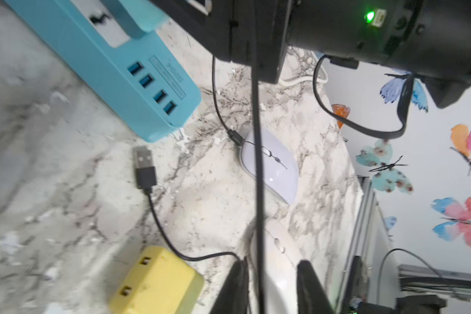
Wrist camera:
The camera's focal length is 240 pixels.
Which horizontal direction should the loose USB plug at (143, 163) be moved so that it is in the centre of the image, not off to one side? right
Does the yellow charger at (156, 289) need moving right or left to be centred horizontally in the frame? right
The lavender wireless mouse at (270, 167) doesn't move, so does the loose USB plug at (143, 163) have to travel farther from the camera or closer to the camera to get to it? farther
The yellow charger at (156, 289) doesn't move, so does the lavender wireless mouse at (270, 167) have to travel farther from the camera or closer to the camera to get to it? closer
